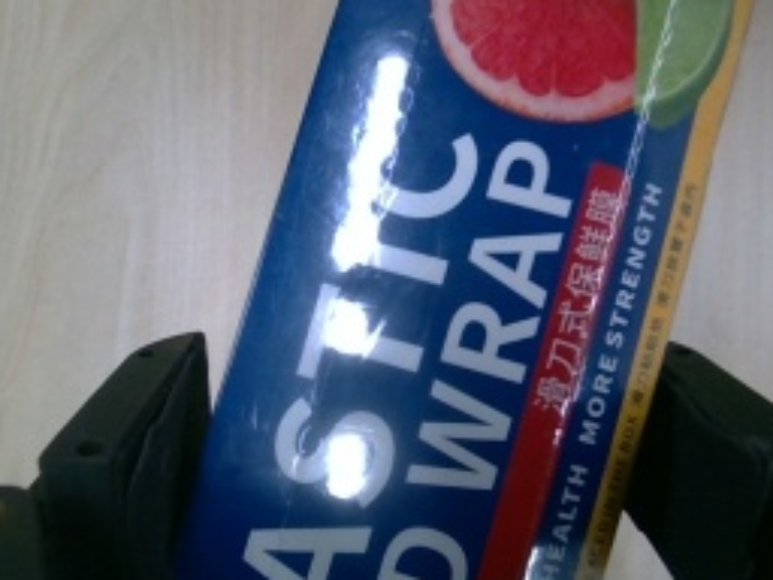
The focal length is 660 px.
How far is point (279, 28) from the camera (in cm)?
21.6
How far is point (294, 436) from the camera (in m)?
0.07
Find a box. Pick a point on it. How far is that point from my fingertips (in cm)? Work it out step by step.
Where the fingertips would meet: pixel (400, 379), depth: about 11.4 cm
Box: pixel (439, 382), depth: about 6.9 cm
Ahead = object depth - fingertip depth = 6.9 - 11.4 = -4.5 cm
Right of the fingertips: about 0.0 cm
Down from the fingertips: about -0.3 cm
Distance = sqrt(ahead^2 + right^2 + down^2) = sqrt((-4.5)^2 + 0.0^2 + (-0.3)^2) = 4.5 cm
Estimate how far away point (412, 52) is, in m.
0.07
